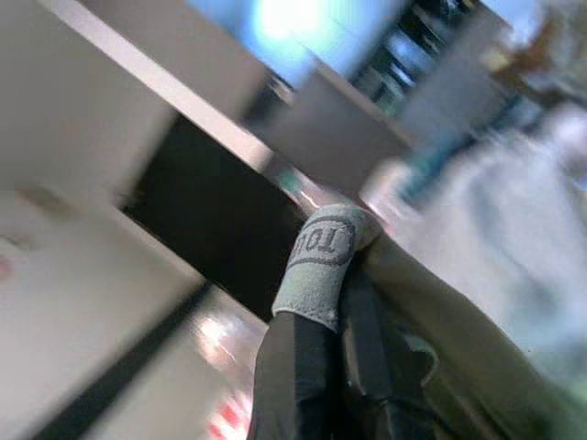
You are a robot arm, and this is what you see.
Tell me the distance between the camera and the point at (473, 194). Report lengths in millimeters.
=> 323 millimetres.
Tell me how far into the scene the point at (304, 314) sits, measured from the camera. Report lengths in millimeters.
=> 77 millimetres.
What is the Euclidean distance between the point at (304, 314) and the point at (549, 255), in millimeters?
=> 235 millimetres.
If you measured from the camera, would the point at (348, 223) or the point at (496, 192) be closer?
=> The point at (348, 223).
